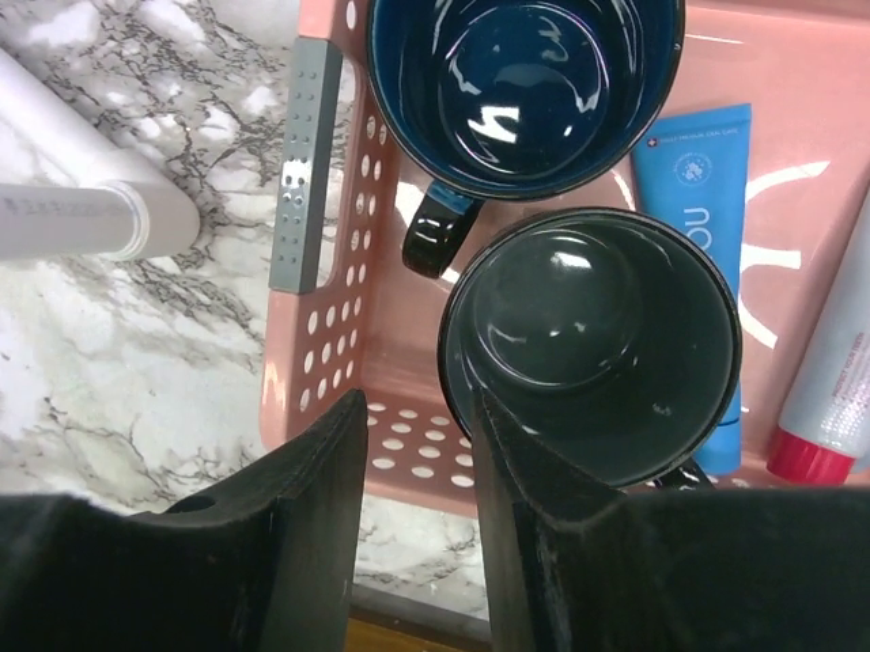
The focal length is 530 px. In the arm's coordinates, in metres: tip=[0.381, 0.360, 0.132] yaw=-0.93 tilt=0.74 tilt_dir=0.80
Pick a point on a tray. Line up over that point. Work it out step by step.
Tray: at (793, 57)
Where the gripper would land: (429, 384)
Offset right in the image: about 0.137 m
Offset up in the image: about 0.117 m
Image right, in the arm's axes = (cos(yaw), sin(yaw)) = (cos(-0.93), sin(-0.93)) = (0.598, -0.802)
Image up, in the arm's axes = (-sin(yaw), cos(yaw)) = (0.802, 0.598)
Move = offset right * image right + offset up * image up = 0.137 * (0.598, -0.802) + 0.117 * (0.802, 0.598) = (0.176, -0.040) m
Goal = tip + move = (0.381, 0.360) + (0.176, -0.040) = (0.557, 0.320) m
Distance to move = sqrt(0.176^2 + (-0.040)^2) = 0.180 m
Lined up to begin with (within 0.02 m)? 0.180 >= 0.02, so no
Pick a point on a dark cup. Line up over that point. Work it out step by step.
Dark cup: at (593, 319)
Where the gripper would land: (429, 384)
Offset right in the image: about 0.058 m
Offset up in the image: about 0.011 m
Image right, in the arm's axes = (cos(yaw), sin(yaw)) = (cos(-0.93), sin(-0.93)) = (0.598, -0.802)
Image up, in the arm's axes = (-sin(yaw), cos(yaw)) = (0.802, 0.598)
Move = offset right * image right + offset up * image up = 0.058 * (0.598, -0.802) + 0.011 * (0.802, 0.598) = (0.044, -0.040) m
Goal = tip + move = (0.381, 0.360) + (0.044, -0.040) = (0.425, 0.320) m
Distance to move = sqrt(0.044^2 + (-0.040)^2) = 0.059 m
Lined up to begin with (within 0.02 m)? 0.059 >= 0.02, so no
